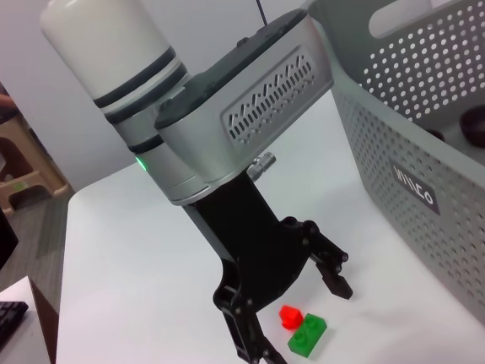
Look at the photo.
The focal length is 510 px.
Depth-wise, the block or the stool: which comes first?
=> The block
Quick one: is the block under 0.05 m wide? Reply YES or NO.
=> YES
